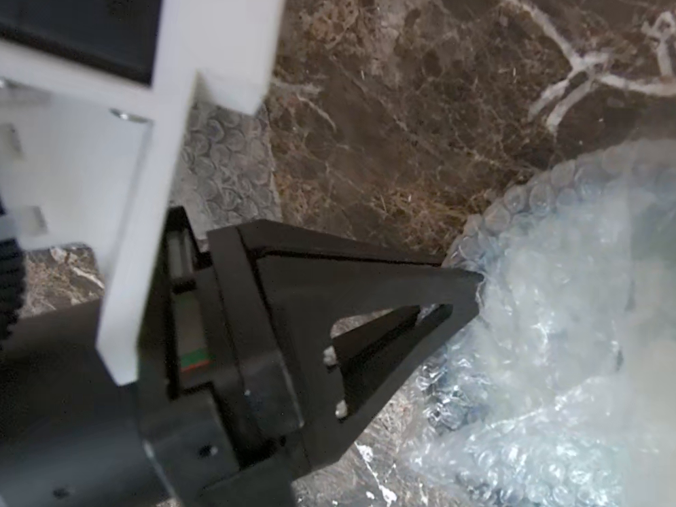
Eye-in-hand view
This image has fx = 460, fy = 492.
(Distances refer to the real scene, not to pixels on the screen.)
The segment joining point column 428, row 9 and point column 263, row 379 has a length of 16 cm.
From the camera, point column 428, row 9 is more distant than point column 162, row 107 by 9 cm.
The depth of point column 263, row 379 is 10 cm.
A straight line from point column 162, row 107 to point column 178, row 427 would be 6 cm long.
Of point column 85, row 503 and point column 178, row 427, the more remote from the camera is point column 85, row 503.
Point column 365, row 94 appears at a camera distance of 22 cm.
From the lens, point column 639, row 129 is about 15 cm away.
Going straight from point column 85, row 503 to point column 639, row 129 covers 20 cm.
